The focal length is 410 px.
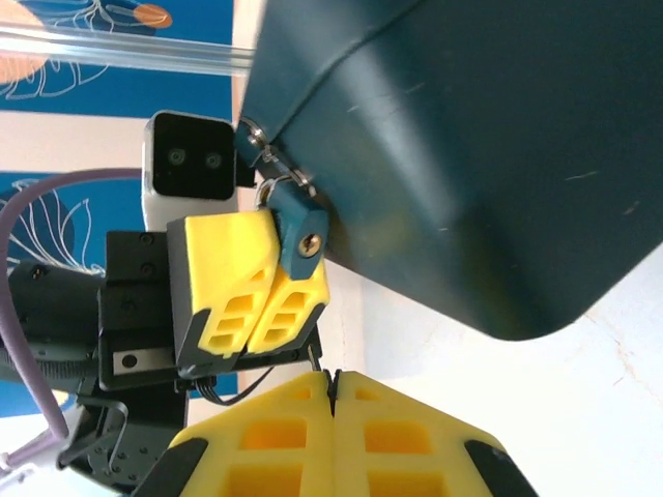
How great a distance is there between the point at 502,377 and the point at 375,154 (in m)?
0.195

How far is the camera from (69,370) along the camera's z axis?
9.29 inches

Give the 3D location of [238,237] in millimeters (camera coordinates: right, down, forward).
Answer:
(-29, -4, 131)

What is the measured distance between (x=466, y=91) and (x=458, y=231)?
2.5 centimetres

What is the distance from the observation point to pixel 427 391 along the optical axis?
31.4 centimetres

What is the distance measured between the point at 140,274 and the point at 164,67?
72.2 cm

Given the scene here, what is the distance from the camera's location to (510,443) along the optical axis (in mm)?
223

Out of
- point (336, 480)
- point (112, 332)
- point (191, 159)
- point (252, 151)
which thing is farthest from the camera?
point (191, 159)

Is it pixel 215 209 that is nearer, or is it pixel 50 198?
pixel 215 209

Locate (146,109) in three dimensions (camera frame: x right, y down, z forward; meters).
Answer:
(-0.342, -0.261, 0.756)

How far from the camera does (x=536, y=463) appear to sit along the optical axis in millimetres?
204

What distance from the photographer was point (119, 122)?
742 millimetres

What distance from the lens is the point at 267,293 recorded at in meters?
0.139

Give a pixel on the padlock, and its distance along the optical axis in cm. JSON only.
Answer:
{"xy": [304, 233], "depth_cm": 12.2}

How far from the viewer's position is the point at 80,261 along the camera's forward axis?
0.705m

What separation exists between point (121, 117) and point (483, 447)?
2.753 ft

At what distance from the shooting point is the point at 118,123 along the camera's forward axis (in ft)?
2.434

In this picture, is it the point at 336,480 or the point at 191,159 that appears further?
the point at 191,159
